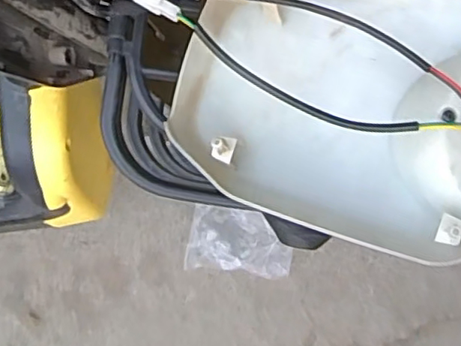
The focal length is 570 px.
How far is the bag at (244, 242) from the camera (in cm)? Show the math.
Opposite edges: (188, 237), (292, 250)
True size ≈ 17.9 cm
Size in the image = √((292 - 188)² + (250 - 237)²) = 105 px
Distance = focal length · true size / size in the image = 570 · 17.9 / 105 = 97.2 cm
